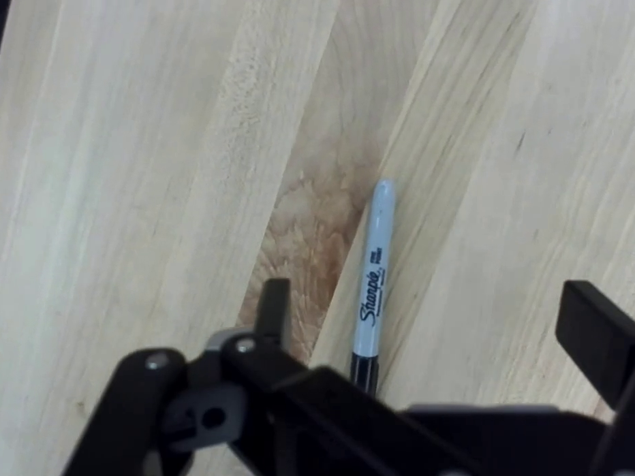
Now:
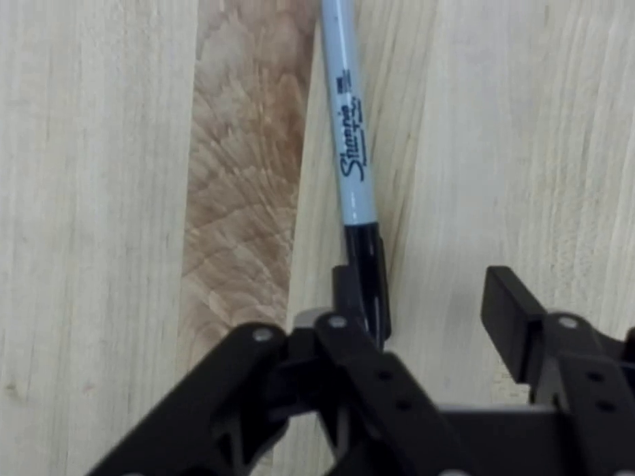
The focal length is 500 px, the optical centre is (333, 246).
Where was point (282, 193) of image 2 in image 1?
[313, 315]
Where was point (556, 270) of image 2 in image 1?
hidden
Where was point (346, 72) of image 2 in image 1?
[379, 249]
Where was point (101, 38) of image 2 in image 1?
[209, 177]
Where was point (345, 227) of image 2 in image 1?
[353, 354]
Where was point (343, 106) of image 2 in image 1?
[371, 272]
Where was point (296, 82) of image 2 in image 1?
[341, 240]
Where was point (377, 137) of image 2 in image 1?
[392, 291]
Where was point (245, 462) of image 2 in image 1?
on the gripper
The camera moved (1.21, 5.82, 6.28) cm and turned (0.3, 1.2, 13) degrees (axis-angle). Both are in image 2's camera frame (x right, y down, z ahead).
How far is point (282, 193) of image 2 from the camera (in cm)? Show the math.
In image 1: (313, 315)
Lens distortion: small
Corrected for the turn = (313, 315) rotated by (-0.3, -1.2, -13) degrees = (319, 322)
Shift in y = 322 - 193 = 129 px
Pixels from centre = 322 - 246 = 76 px
Depth = (focal length · move down - pixels from centre · move ahead) / shift = (500 · 5.82 - 76 · 6.28) / 129 = (2910 - 477.28) / 129 = 2432.72 / 129 = 18.9 cm
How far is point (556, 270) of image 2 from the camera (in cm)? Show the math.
In image 1: hidden, so can't triangulate
Estimated depth ≈ 19.4 cm
